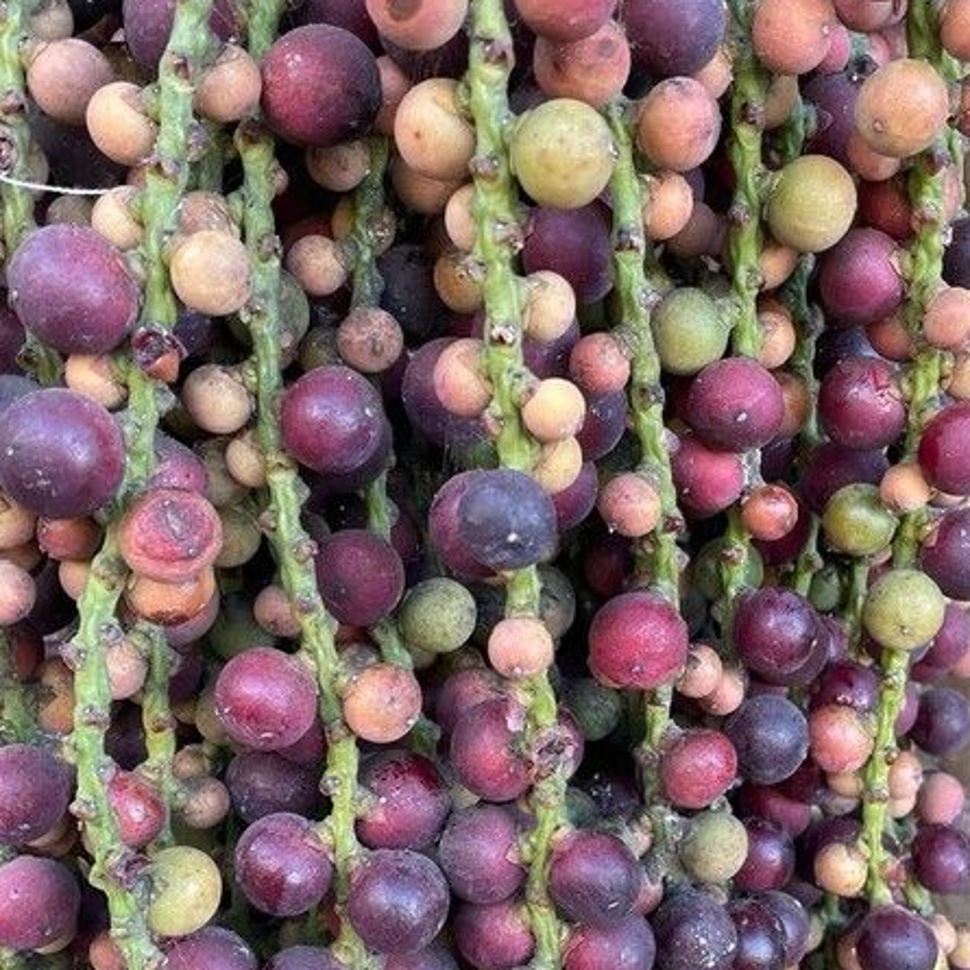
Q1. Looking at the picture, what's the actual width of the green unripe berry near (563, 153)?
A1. roughly 1.6 cm

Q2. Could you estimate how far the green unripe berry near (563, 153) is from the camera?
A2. roughly 34.0 cm

